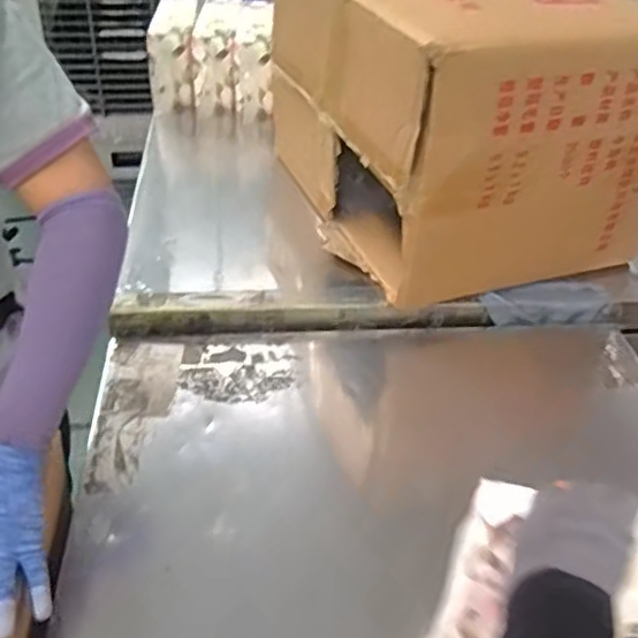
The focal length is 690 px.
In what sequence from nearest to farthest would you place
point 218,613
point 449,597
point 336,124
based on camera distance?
point 449,597 → point 218,613 → point 336,124

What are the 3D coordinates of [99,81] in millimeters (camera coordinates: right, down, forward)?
(-650, -705, 2014)

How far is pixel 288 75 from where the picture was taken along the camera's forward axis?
3.631 feet

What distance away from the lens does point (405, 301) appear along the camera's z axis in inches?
36.13

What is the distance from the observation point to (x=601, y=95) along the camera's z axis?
32.40 inches

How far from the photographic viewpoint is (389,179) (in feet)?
2.780

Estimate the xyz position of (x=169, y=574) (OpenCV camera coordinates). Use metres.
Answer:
(-0.141, 0.240, 0.670)

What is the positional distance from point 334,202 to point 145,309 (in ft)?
1.141

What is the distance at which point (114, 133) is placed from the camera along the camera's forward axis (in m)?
2.051

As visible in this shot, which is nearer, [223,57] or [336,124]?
[336,124]

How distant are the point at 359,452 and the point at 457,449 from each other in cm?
12.1

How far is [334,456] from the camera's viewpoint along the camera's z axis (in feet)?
2.604

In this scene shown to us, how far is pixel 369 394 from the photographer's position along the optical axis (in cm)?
87.9

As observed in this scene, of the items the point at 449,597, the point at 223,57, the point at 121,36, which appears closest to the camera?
the point at 449,597

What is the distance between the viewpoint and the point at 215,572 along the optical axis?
67.7 cm

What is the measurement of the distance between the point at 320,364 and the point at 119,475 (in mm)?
280

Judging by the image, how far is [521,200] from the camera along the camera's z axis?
2.891 ft

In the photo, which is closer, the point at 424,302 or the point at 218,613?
the point at 218,613

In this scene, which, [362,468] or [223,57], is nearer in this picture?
[362,468]

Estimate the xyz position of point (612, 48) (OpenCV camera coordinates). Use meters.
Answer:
(0.353, -0.324, 0.804)

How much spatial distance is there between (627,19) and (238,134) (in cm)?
82.1

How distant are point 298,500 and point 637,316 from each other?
586 mm

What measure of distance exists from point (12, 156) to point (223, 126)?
2.828ft
